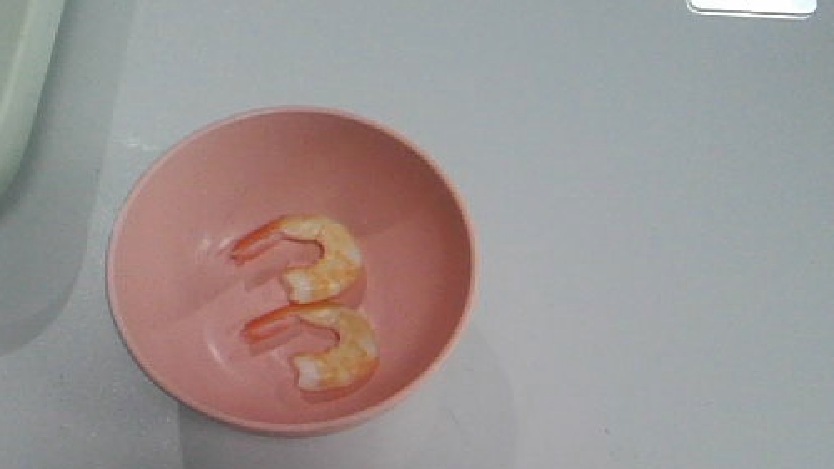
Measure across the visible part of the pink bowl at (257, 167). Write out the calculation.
True span ≈ 13.3 cm
Opposite edges: (107, 272), (474, 272)
Span in the image = 474 − 107 = 367 px
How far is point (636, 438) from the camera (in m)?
0.335
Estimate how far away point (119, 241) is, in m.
0.301
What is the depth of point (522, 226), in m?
0.375
